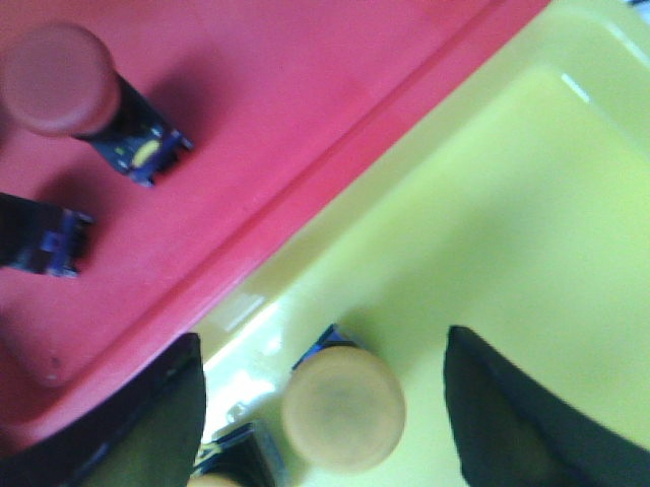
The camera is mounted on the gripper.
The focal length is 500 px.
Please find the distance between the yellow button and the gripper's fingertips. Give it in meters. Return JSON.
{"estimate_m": 0.044}
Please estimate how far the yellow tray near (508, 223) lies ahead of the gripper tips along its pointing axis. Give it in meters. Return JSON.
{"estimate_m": 0.119}
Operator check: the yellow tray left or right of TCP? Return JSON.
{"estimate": "right"}
